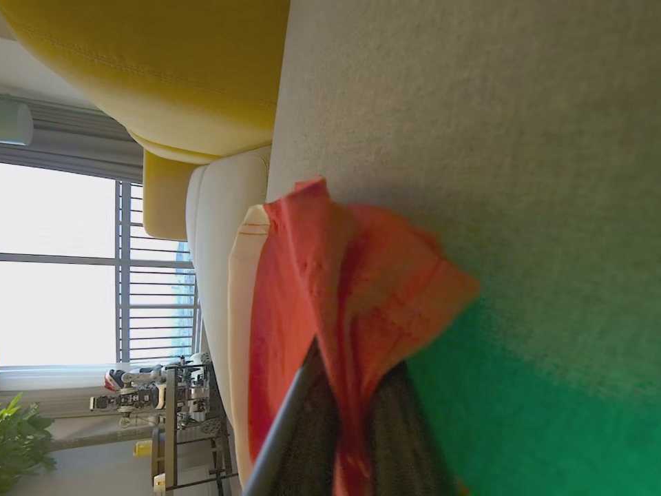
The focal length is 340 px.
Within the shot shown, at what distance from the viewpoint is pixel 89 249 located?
3461mm

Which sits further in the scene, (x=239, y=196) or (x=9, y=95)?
(x=9, y=95)

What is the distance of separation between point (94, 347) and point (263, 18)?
13.888 ft

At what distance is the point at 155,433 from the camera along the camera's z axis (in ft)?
8.924

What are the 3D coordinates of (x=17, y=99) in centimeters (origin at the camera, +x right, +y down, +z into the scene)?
(-248.0, -117.8, 280.1)

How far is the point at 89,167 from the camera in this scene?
315.8 centimetres

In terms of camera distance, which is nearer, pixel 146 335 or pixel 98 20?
pixel 98 20

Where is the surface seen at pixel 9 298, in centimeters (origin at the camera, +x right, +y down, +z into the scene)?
(-308.9, 48.5, 328.8)

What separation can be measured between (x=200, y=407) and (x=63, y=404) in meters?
1.685

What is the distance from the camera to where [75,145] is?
10.099ft

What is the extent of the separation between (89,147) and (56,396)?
2.475 meters

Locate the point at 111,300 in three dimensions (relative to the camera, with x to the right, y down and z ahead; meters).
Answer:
(-2.299, 0.556, 3.618)

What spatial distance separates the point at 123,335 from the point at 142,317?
0.272 metres

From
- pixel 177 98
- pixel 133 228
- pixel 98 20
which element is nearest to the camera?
pixel 98 20

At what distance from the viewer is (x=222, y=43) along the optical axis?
44.3 centimetres

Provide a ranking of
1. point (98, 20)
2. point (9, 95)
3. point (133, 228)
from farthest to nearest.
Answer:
point (133, 228) > point (9, 95) > point (98, 20)

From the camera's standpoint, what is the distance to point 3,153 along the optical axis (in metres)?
2.940

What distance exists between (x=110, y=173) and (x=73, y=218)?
61.3 centimetres

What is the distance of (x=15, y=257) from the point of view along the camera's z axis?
10.614 ft

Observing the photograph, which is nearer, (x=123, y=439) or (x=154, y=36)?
(x=154, y=36)

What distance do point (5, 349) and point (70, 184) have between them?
5.846ft

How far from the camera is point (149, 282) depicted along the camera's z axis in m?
3.710

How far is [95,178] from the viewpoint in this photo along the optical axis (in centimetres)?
334.6
